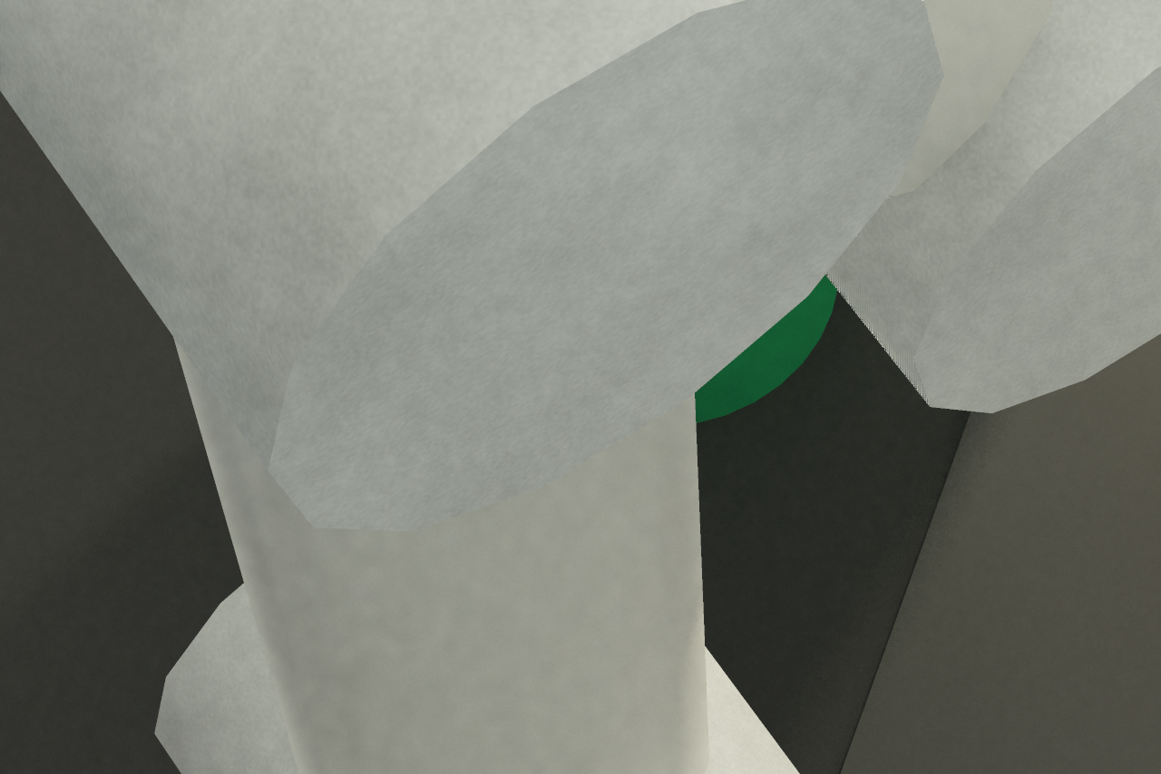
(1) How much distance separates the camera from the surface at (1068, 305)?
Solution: 23.7 inches
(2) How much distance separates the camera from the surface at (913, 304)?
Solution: 22.7 inches
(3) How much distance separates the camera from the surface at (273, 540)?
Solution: 22.6 inches
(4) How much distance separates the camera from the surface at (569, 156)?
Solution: 17.4 inches
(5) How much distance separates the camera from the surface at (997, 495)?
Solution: 34.5 inches
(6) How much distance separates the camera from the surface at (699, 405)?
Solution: 34.6 inches
